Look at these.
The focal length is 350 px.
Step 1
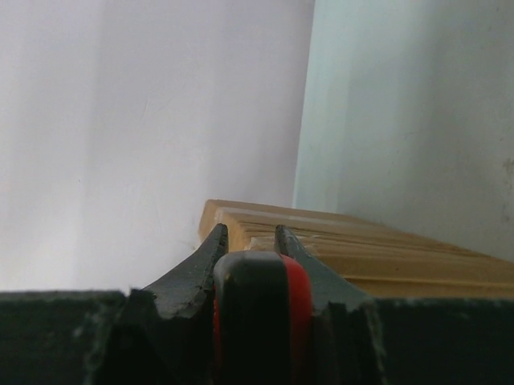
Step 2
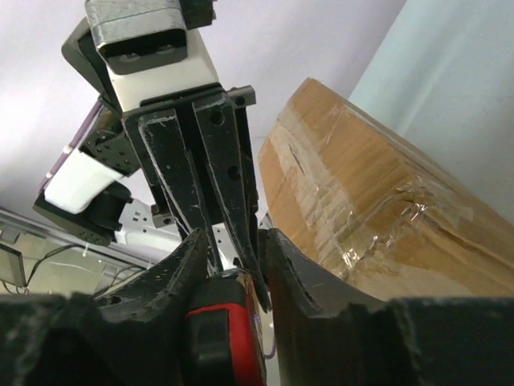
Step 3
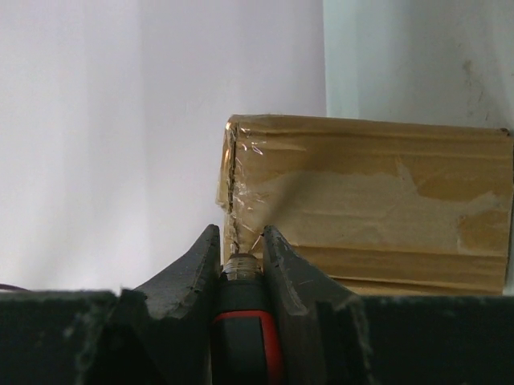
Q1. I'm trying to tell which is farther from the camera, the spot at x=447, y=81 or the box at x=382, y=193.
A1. The spot at x=447, y=81

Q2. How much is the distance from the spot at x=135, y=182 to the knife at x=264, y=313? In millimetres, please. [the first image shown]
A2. Approx. 721mm

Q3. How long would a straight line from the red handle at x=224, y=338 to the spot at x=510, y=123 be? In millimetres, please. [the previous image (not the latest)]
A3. Approx. 456mm

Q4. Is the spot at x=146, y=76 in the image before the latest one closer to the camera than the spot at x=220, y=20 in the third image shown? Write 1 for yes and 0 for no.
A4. 1

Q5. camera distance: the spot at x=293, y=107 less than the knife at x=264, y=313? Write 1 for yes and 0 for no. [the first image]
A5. 0

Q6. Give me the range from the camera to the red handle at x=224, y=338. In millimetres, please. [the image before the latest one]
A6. Approx. 86mm

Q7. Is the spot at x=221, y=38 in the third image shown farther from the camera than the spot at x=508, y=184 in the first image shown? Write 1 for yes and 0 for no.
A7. 1

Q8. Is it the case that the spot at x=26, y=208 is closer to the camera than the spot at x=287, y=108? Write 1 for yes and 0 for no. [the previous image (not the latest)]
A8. 0

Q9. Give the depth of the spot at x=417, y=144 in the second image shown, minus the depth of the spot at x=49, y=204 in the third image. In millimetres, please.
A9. -303mm

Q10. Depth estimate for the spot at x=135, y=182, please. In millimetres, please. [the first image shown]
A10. Approx. 738mm

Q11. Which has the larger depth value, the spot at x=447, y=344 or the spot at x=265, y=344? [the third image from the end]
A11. The spot at x=265, y=344

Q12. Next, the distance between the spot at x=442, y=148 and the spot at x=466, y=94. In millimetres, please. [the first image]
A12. Approx. 53mm

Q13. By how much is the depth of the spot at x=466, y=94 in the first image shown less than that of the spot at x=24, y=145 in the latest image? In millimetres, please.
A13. 508mm

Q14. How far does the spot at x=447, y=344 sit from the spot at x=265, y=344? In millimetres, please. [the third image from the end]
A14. Approx. 42mm

